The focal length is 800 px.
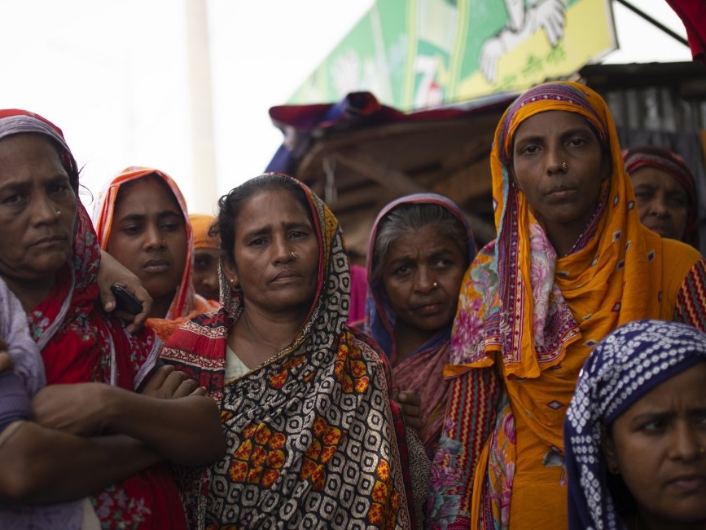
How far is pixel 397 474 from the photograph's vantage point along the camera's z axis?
2.84 meters

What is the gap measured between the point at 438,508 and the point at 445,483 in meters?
0.09

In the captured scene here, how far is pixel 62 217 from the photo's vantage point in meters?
2.29

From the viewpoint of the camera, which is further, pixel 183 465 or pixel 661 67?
pixel 661 67

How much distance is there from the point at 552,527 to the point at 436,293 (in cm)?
117

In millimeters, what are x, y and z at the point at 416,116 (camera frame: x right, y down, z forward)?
(490, -1159, 6337)

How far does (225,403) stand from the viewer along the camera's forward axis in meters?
2.73

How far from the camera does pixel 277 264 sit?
2922mm

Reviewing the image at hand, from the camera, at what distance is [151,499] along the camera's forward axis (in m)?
2.23

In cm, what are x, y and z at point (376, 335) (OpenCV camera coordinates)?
(11, 34, 394)

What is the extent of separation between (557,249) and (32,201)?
189 cm

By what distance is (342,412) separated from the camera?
9.33 ft

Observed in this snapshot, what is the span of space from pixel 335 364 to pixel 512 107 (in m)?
1.20

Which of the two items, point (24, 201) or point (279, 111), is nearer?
point (24, 201)

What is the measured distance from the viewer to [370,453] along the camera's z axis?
2.79 meters

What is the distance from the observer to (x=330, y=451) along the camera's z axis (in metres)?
2.74

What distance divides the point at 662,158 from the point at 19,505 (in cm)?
373

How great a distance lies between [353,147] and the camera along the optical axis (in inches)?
264

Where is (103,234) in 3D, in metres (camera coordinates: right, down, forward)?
(-1.16, -0.14, 3.65)

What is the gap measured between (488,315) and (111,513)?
163 cm

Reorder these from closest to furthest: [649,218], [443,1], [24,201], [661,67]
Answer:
1. [24,201]
2. [649,218]
3. [661,67]
4. [443,1]

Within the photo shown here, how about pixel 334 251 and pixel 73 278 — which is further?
pixel 334 251

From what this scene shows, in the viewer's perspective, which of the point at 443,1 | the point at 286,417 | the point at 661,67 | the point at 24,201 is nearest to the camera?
the point at 24,201
